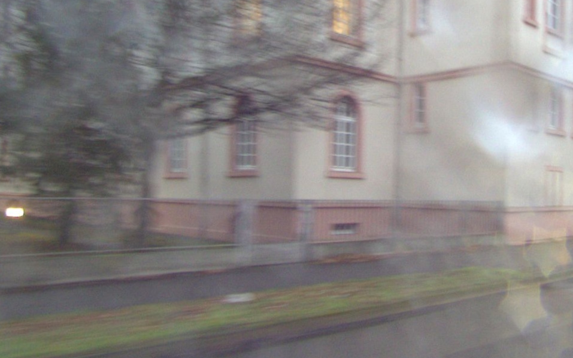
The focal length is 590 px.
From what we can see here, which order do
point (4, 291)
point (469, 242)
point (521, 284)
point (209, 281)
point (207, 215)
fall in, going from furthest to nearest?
point (207, 215)
point (469, 242)
point (521, 284)
point (209, 281)
point (4, 291)

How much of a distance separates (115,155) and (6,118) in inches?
101

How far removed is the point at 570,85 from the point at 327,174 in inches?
327

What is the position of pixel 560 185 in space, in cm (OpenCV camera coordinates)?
(833, 19, 1768)

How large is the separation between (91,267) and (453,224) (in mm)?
11076

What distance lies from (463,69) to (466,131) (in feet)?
5.56

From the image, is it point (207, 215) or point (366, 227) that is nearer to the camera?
point (366, 227)

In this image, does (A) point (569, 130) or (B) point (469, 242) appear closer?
(B) point (469, 242)

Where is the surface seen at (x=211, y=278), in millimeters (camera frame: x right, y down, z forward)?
(-1186, 1527, 9548)

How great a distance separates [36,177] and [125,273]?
5244 millimetres

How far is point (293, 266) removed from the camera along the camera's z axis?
1078cm

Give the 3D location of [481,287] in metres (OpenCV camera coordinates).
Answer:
(3.09, 1.65, 9.23)

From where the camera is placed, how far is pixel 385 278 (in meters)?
9.48

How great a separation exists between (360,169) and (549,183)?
5554 mm

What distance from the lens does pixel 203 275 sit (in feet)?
31.9

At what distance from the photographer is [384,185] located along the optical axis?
18.0m

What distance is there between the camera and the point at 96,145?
49.1 ft

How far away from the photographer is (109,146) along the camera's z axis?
15982 millimetres

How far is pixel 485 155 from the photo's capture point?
638 inches

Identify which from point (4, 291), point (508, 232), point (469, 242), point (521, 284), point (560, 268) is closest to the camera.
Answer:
point (4, 291)

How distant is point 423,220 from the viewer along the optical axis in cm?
1766

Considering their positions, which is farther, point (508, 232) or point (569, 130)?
point (569, 130)

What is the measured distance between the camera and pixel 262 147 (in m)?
16.8
